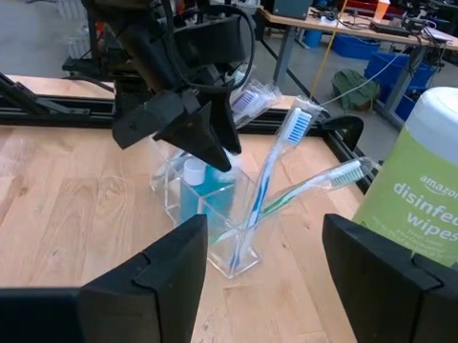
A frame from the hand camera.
**Question:** sideways and vertical correction to aim the gripper at the toothbrush near (296, 125)?
**Answer:** 3.9 centimeters right / 0.4 centimeters up

